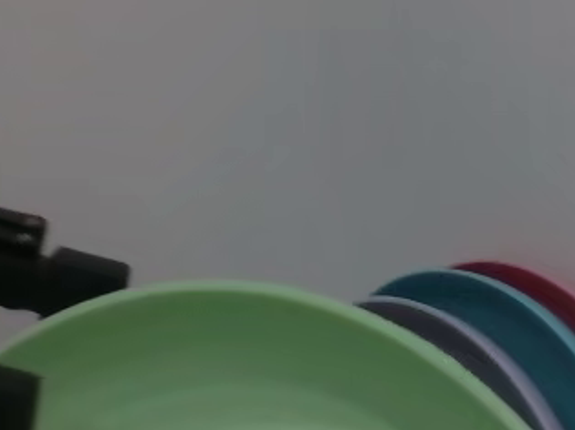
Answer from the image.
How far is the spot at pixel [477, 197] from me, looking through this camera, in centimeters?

49.4 centimeters

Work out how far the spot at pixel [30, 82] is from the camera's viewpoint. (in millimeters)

674 millimeters

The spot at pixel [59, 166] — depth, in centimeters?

67.4 centimeters

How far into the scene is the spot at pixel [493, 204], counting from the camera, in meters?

0.489 meters

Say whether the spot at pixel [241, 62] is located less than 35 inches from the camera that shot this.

Yes

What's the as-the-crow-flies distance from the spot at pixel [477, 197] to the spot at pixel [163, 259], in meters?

0.213 meters

